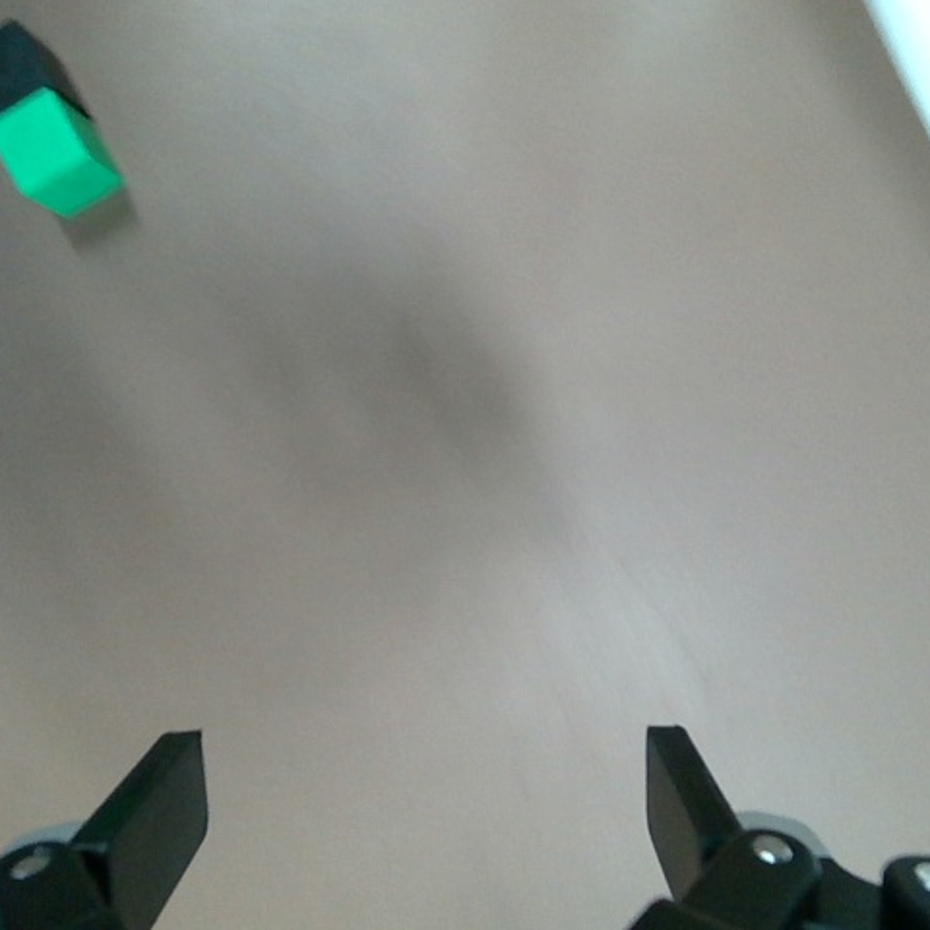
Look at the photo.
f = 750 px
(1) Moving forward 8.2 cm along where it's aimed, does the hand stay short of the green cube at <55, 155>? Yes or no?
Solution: yes
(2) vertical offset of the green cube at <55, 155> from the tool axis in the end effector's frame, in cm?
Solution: up 18 cm
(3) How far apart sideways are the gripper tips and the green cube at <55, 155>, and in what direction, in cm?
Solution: left 17 cm
